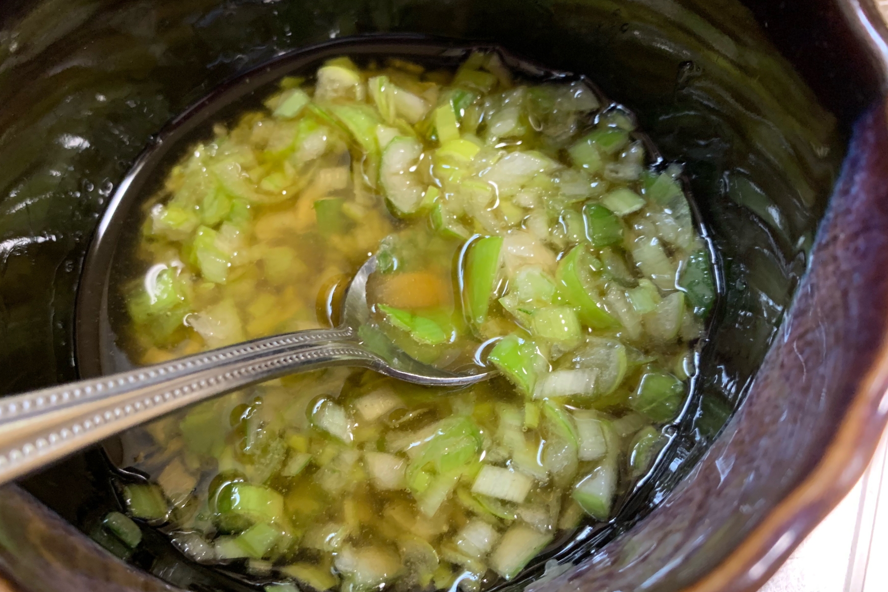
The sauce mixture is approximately 12 cm in width.
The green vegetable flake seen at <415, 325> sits 15 cm from the camera.
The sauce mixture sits 16 cm from the camera.
